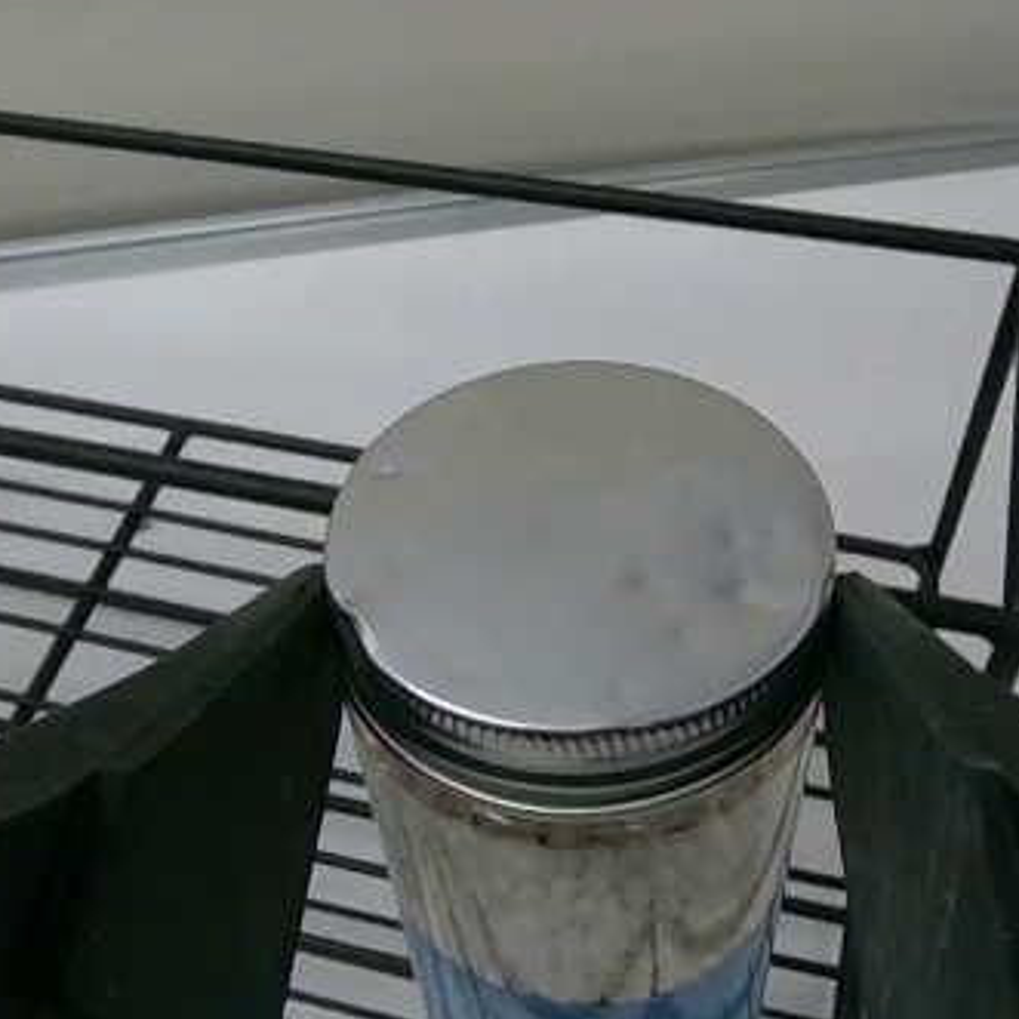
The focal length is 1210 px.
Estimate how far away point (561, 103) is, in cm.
58.1
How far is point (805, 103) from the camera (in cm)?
59.9
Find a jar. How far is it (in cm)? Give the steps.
Location: (583, 549)
Edge pixels: (364, 771), (801, 784)
Size in the image = √((801 − 364)² + (784 − 771)²) = 437 px
Physical size ≈ 5.1 cm
Distance = focal length × physical size ÷ size in the image = 1210 × 5.1 ÷ 437 = 14.1 cm
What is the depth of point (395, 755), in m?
0.130
